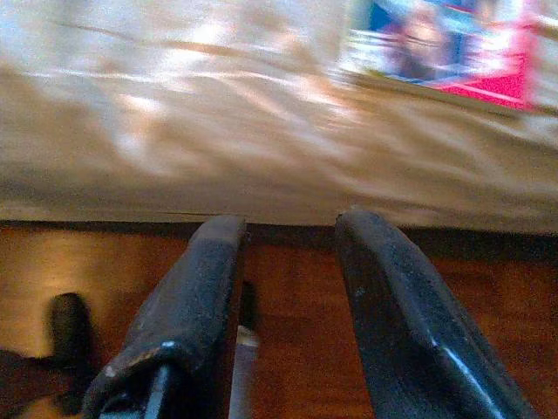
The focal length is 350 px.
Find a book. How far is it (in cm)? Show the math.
Location: (458, 48)
Endpoints: (341, 55), (533, 55)
Apparent size = 533 - 341 = 192 px
Real size ≈ 14.6 cm
Distance = focal length × real size / apparent size = 350 × 14.6 / 192 = 26.6 cm
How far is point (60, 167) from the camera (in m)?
0.28
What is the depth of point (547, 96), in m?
0.26
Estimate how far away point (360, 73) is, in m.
0.26
